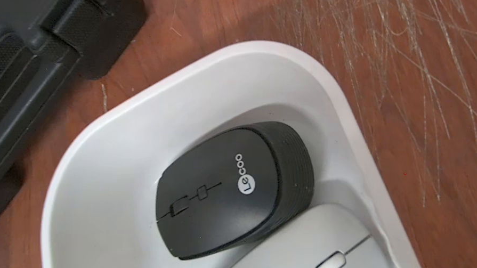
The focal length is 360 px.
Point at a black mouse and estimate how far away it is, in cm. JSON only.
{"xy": [239, 184], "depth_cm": 18.9}
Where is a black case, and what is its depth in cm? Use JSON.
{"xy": [11, 13], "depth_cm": 24.1}
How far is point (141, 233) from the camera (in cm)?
22.4
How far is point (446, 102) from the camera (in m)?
0.20
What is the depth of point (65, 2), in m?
0.23
